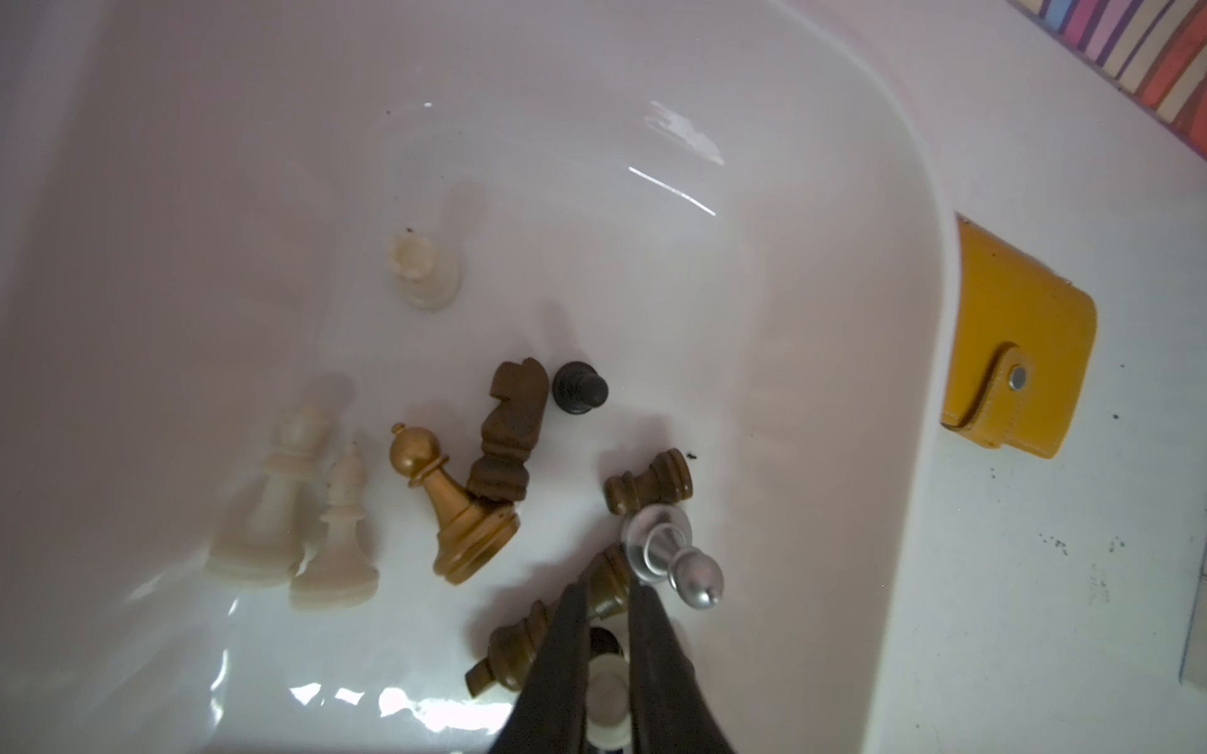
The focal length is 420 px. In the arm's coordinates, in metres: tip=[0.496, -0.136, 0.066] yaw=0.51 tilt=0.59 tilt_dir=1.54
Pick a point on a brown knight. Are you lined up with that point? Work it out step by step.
Brown knight: at (510, 437)
Going straight down, the gripper lands at: (561, 539)
Error right in the picture ≈ -0.018 m
Error up in the picture ≈ 0.034 m
Picture right, in the arm's axes = (cos(yaw), sin(yaw)) = (cos(0.51), sin(0.51)) = (0.873, 0.488)
Picture up, in the arm's axes = (-sin(yaw), cos(yaw)) = (-0.488, 0.873)
Move = error right × picture right + error up × picture up = -0.018 × (0.873, 0.488) + 0.034 × (-0.488, 0.873) = (-0.032, 0.021) m
New position = tip + move = (0.496, -0.136) + (-0.032, 0.021) = (0.464, -0.115) m
Distance to move = √((-0.032)² + 0.021²) = 0.038 m
Lined up (within 0.02 m)? 0.038 ≥ 0.02, so no
